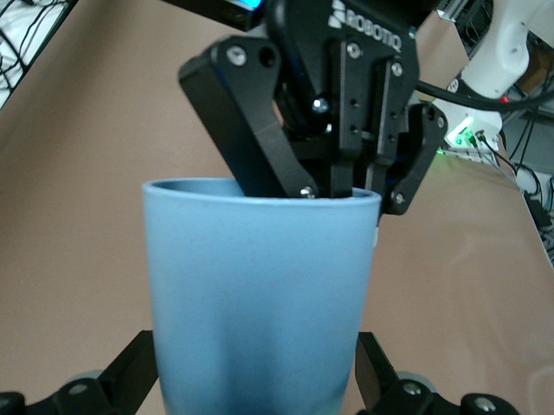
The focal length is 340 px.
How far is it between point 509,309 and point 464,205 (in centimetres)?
24.7

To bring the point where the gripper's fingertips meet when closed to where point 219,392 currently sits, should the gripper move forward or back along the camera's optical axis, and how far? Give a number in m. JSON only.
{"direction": "back", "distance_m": 0.048}

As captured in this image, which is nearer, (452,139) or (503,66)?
(503,66)

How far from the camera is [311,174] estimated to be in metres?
0.151

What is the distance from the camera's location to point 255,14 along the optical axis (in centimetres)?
14.4

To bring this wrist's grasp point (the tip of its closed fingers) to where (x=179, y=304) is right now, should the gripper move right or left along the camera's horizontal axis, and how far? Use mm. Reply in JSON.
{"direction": "left", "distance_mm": 23}

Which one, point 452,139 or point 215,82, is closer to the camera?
point 215,82

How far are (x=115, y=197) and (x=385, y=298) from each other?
52.1 cm

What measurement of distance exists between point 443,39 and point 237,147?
137.9cm

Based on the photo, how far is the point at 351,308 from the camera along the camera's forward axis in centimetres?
12.3

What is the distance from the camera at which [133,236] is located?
0.562 metres

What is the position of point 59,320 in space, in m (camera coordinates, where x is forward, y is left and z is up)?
(0.476, 0.316, -0.156)

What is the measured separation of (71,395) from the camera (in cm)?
10.0

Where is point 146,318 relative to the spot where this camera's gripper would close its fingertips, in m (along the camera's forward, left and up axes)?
(0.341, 0.191, -0.100)

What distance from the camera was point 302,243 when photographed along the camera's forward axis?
10.6cm

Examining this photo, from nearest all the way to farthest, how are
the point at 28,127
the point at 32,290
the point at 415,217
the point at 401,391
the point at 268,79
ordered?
1. the point at 401,391
2. the point at 268,79
3. the point at 32,290
4. the point at 28,127
5. the point at 415,217

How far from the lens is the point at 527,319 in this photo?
67.4 centimetres

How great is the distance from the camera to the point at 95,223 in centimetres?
55.6

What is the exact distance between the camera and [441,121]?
0.627 feet

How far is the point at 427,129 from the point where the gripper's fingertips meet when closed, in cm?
14.4

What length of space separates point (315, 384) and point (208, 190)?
8.9 cm

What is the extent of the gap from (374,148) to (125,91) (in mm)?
708

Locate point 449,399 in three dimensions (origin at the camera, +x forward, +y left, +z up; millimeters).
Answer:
(553, -283, -315)

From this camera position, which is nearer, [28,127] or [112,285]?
[112,285]

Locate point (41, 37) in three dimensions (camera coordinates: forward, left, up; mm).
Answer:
(698, 500, 365)

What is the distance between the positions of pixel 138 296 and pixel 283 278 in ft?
1.569

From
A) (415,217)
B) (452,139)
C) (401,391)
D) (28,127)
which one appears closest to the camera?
(401,391)
